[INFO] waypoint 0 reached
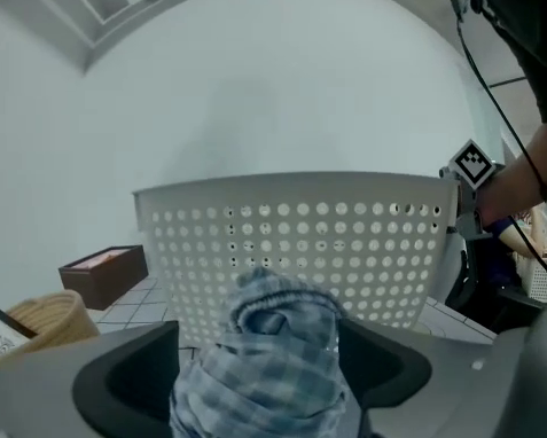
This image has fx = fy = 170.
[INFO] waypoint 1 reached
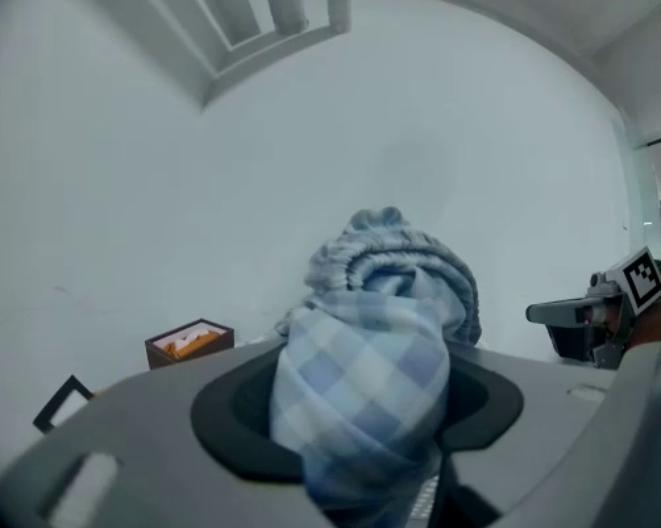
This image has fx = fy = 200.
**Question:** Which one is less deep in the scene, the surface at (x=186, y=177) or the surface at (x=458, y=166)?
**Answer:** The surface at (x=458, y=166) is closest.

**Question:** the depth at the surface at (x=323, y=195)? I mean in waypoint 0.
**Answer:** 13.7 cm.

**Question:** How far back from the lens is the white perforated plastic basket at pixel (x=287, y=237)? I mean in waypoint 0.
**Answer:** Looks like 14.7 cm.

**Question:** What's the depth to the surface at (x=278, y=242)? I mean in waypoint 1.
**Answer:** Close to 60.9 cm.

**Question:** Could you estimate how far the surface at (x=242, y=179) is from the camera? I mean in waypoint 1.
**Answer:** I'd estimate 60.5 cm.

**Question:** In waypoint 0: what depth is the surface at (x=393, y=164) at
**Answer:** The surface at (x=393, y=164) sits about 68.4 cm away.

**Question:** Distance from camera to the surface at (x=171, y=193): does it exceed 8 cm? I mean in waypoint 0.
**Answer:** yep

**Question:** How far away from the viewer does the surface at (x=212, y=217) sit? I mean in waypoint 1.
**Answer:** Estimated at 62.4 cm.

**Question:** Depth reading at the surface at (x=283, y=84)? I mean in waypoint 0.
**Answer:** Approximately 56.7 cm.

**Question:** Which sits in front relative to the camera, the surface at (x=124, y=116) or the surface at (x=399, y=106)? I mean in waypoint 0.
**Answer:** Going with the surface at (x=124, y=116).

